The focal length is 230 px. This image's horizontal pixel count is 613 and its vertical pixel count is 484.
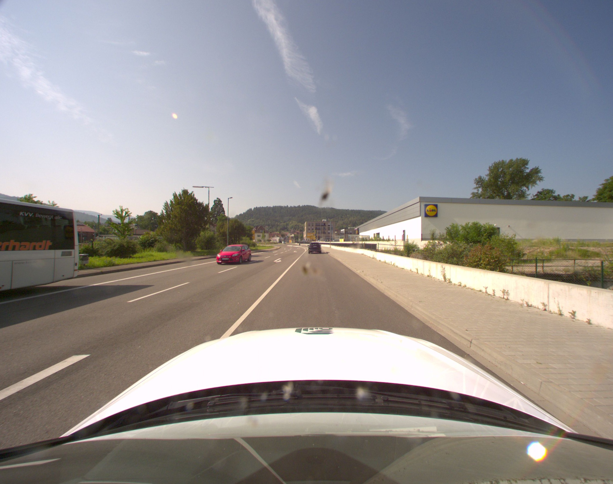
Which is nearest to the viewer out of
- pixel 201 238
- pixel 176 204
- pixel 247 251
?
pixel 247 251

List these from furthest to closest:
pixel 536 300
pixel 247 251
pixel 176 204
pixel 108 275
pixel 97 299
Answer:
1. pixel 176 204
2. pixel 247 251
3. pixel 108 275
4. pixel 97 299
5. pixel 536 300

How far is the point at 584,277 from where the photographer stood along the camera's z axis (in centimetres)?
1411

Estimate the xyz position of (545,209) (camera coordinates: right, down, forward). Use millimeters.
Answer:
(35348, -4632, 34631)

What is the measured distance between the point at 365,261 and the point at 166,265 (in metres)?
15.7

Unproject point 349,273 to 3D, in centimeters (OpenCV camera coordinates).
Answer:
(193, 163, 1148)

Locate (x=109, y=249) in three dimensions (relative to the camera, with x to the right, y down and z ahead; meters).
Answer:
(-16.04, 0.68, 18.27)

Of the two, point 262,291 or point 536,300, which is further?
point 262,291

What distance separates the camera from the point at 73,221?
8.82m

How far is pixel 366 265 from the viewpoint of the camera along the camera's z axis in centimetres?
1520

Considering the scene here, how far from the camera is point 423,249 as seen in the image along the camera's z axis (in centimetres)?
3064

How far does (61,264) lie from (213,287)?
18.4 feet

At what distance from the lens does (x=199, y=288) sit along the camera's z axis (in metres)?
8.04

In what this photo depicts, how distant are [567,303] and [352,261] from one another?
1430 cm

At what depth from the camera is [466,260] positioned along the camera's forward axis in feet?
27.4

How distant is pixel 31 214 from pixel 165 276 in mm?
5066

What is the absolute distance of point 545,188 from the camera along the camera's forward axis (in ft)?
216

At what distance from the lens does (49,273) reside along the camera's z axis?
7.92 meters

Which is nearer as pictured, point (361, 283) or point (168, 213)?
point (361, 283)

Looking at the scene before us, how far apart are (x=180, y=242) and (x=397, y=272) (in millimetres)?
27297

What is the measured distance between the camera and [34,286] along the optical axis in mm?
7488

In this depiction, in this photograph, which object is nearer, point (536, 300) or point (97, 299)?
point (536, 300)

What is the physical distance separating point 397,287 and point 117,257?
71.4 feet
